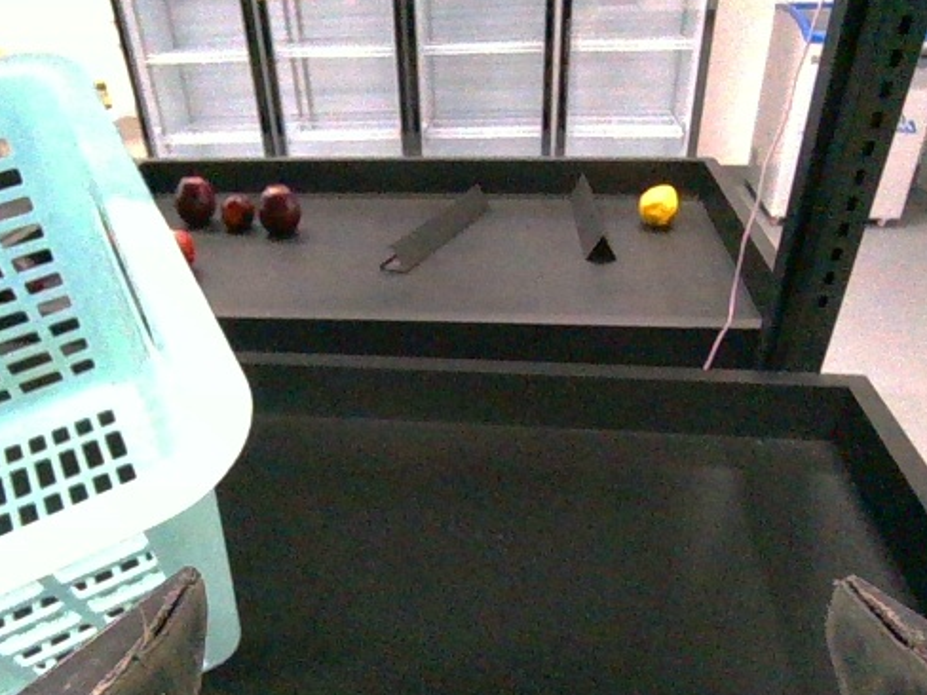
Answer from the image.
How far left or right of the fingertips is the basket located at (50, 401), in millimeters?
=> 244 mm to the left
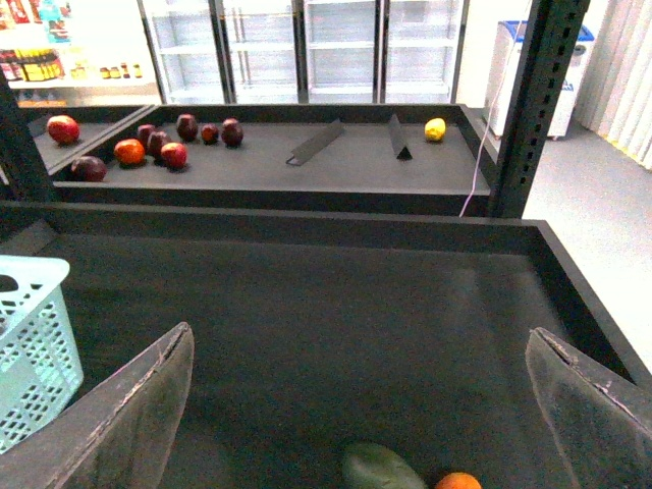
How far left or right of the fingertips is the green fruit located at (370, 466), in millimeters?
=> 39 mm to the right
